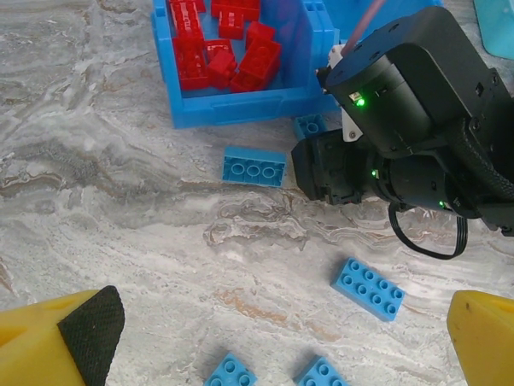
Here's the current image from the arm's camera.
Q: Does moving the light blue lego at (248,166) leftward, as the camera sees it, eat into the gap between it and the blue brick at (363,285)? Answer in JSON.
A: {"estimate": "no"}
Q: If a tape measure were stretched from the blue brick at (363,285) to the light blue lego at (248,166), which way would it unroll in the image, right or left? Answer in JSON.
A: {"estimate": "left"}
